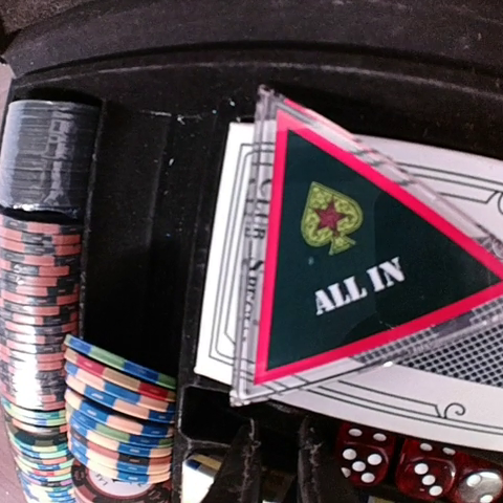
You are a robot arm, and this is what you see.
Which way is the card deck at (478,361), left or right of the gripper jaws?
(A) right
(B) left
(A)
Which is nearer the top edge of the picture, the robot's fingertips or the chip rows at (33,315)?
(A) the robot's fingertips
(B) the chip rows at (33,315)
(B)
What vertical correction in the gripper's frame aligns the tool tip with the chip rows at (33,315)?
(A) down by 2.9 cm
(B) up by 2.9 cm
(B)
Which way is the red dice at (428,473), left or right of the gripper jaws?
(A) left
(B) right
(B)
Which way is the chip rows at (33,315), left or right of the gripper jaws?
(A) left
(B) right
(A)
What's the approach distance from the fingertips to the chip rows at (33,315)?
1.6 cm
